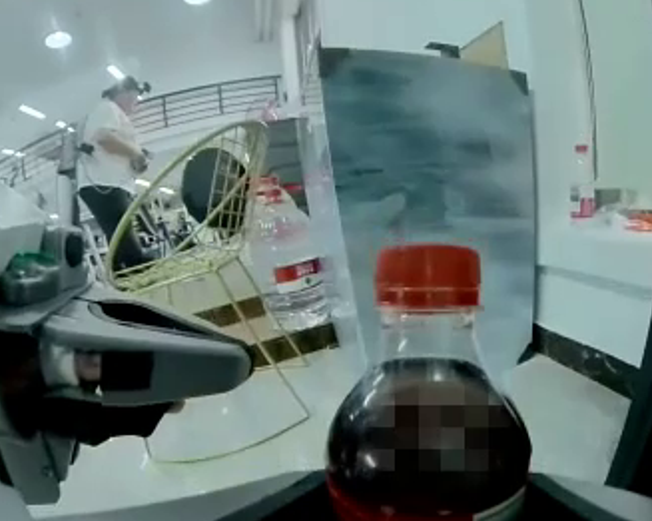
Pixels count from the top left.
Q: Compute the depth of the spot at pixel (320, 148) in camera coordinates. Roughly is fine.
A: 67 centimeters.
Q: How do the spot at pixel (611, 240) and the spot at pixel (445, 432) compare, which is closer to the camera?
A: The spot at pixel (445, 432).
Q: The spot at pixel (196, 408) and the spot at pixel (224, 442): which one is nearer to the camera?
A: The spot at pixel (224, 442).
Q: Let me know the depth of the spot at pixel (423, 456). Roughly is fine.
A: 5 centimeters.
Q: Is the spot at pixel (335, 472) nearer than 3 centimeters to the camera or not?
A: No.
Q: The spot at pixel (335, 472) and the spot at pixel (196, 408): distance? Roughly is fine.
A: 114 centimeters.
